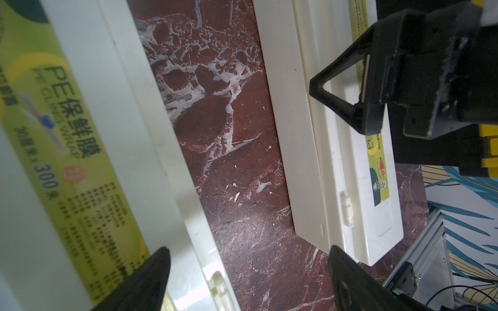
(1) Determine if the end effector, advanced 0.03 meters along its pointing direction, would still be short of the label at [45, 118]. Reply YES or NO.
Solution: NO.
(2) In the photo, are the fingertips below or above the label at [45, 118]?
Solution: In the photo, the fingertips are below the label at [45, 118].
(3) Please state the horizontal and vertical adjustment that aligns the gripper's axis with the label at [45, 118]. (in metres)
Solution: It needs 0.09 meters left and 0.07 meters up.
